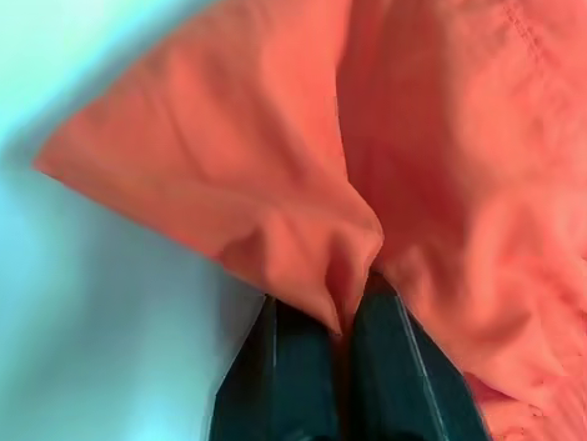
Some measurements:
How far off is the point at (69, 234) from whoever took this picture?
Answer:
Roughly 3.1in.
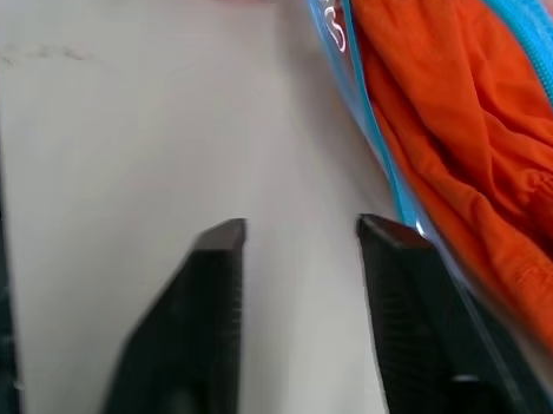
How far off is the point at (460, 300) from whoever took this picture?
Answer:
Roughly 2.5in.
